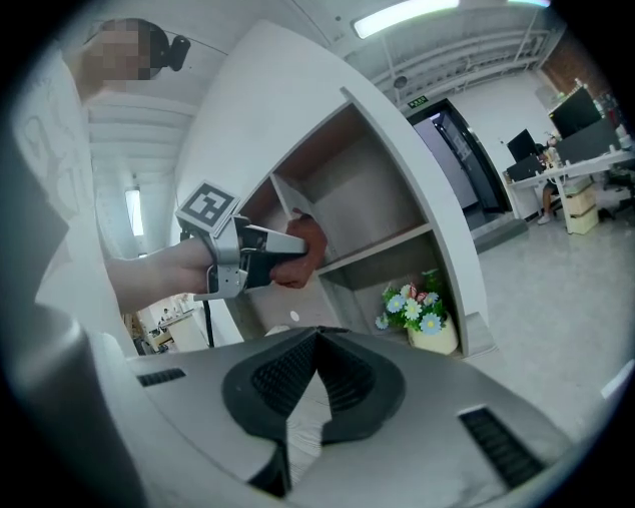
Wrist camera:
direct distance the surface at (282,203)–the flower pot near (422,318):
15.2 inches
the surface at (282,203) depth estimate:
13.9 inches
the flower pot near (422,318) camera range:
9.1 inches
